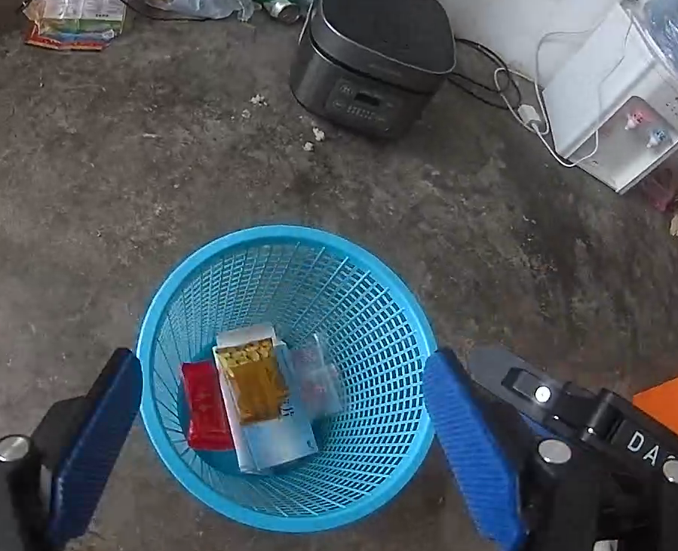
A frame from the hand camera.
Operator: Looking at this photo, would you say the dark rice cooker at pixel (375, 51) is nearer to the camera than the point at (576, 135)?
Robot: yes
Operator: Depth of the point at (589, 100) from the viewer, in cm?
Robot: 91.2
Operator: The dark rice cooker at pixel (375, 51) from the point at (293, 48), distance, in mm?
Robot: 283
